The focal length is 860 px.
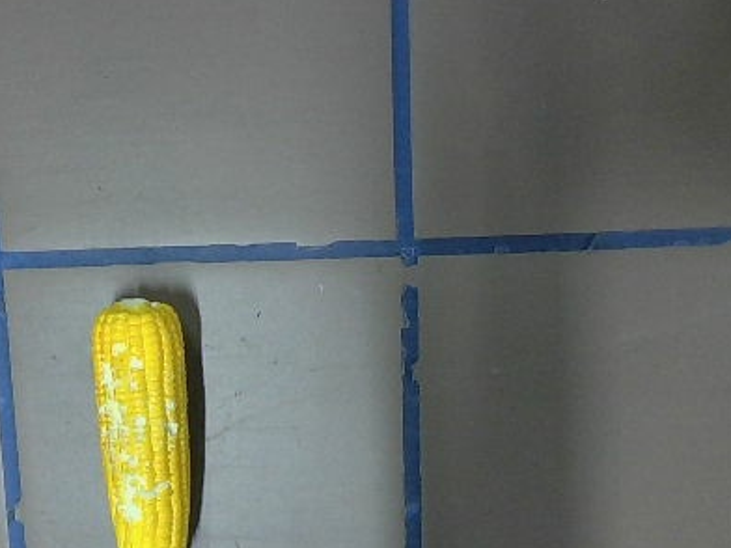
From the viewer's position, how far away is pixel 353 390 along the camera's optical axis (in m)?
0.498

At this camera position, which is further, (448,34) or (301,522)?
(301,522)

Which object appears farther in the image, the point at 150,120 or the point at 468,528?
the point at 468,528

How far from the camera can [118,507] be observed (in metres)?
0.464

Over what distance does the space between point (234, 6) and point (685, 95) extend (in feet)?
0.811

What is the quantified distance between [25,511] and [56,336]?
0.110 metres

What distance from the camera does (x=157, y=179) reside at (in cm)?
47.7

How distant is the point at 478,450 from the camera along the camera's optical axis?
1.657ft

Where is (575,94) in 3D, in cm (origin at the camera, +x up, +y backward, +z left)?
(9.7, -47.9, -11.3)

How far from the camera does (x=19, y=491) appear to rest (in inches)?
19.68

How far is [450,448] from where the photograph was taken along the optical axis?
0.504 metres

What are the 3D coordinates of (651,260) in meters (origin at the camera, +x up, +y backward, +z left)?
(0.008, -0.493, -0.158)

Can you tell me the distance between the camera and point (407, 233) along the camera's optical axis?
48.6 cm

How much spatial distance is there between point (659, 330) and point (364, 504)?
0.195 metres

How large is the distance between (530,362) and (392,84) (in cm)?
17.4

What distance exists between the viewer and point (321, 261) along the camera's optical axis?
487 mm

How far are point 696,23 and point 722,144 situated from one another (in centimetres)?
6.6

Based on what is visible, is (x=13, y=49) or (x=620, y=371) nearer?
(x=13, y=49)

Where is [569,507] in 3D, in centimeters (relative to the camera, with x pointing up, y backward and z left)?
(-13.7, -51.2, -11.8)

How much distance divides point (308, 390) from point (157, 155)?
15.8cm

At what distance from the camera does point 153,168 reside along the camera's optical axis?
47.6 cm
